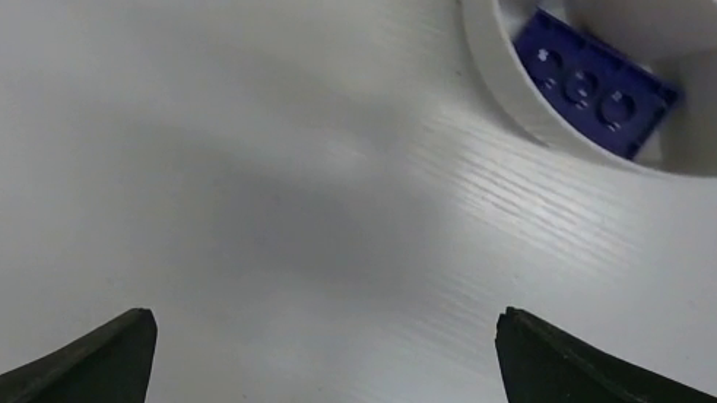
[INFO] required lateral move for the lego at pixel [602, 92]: Right.
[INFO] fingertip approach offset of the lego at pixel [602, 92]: 103 millimetres.
